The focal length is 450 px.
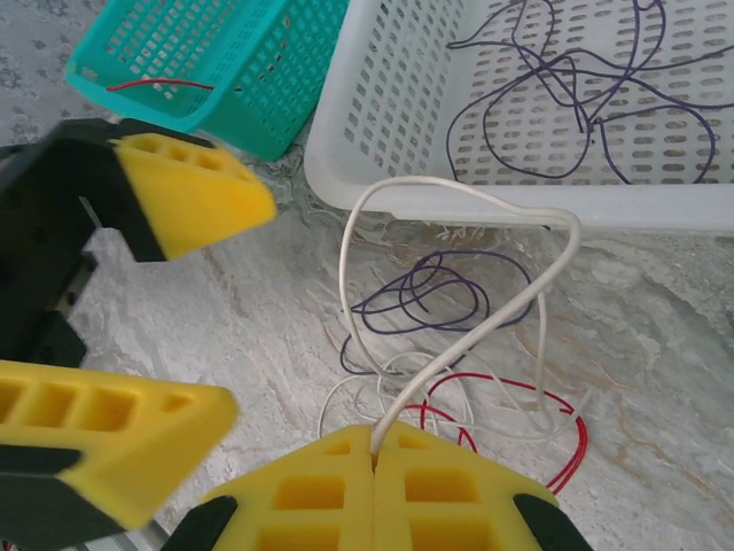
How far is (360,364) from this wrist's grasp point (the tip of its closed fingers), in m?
0.21

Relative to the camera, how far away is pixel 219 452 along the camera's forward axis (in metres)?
0.33

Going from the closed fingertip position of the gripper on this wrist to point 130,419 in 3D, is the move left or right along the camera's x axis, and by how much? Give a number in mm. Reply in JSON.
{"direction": "left", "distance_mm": 61}

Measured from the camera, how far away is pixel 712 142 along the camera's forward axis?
0.768 feet

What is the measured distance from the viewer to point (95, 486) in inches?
3.73

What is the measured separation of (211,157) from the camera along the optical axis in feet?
0.62

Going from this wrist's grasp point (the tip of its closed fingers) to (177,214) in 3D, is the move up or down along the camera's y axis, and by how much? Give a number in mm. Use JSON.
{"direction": "up", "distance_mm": 62}

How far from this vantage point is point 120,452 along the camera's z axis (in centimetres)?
9.8

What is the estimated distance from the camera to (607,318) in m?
0.25

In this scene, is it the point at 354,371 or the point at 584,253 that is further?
the point at 354,371

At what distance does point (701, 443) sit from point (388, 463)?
21.5cm

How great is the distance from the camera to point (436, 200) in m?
0.20

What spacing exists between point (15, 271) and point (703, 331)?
11.81 inches

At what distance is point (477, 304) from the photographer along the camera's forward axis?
0.929 feet

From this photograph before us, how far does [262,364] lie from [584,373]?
223 mm

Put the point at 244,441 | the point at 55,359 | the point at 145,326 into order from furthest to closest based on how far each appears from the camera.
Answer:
the point at 145,326 → the point at 244,441 → the point at 55,359

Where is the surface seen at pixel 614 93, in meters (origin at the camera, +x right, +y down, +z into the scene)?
(0.157, -0.117, 0.284)

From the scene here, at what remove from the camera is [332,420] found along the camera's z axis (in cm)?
30.1

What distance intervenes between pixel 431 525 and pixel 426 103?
0.30 m

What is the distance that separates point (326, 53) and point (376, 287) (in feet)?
0.70

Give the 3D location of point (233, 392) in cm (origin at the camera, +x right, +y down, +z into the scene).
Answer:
(-10.4, 9.0, 34.5)

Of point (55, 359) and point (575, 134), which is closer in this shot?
point (55, 359)

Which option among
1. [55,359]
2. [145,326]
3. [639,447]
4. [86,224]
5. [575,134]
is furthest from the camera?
[145,326]

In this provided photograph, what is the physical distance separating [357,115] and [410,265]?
10.8 centimetres

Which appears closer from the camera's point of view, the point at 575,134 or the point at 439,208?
the point at 439,208

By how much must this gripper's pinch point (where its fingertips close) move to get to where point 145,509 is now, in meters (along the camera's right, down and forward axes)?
(-0.056, 0.022, 0.015)

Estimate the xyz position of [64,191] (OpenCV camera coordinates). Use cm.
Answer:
(-11.7, -3.3, 17.0)
